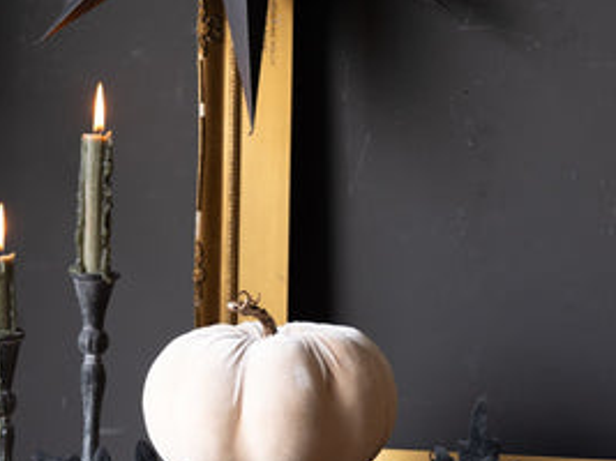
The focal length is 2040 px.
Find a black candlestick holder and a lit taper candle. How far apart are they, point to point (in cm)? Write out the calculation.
Black candlestick holder: at (1, 413), depth ~ 181.6 cm
Lit taper candle: at (95, 194), depth ~ 175.6 cm
Gap across the image ~ 21.0 cm
Depth gap = 181.6 - 175.6 = 6.0 cm
Total distance = sqrt(gap across the image**2 + depth gap**2) = sqrt(21.0**2 + 6.0**2) = 21.8 cm
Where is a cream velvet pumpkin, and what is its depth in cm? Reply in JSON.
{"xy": [268, 404], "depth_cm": 166.1}
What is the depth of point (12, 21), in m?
2.099
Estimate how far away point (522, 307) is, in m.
1.936
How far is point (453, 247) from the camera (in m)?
1.947
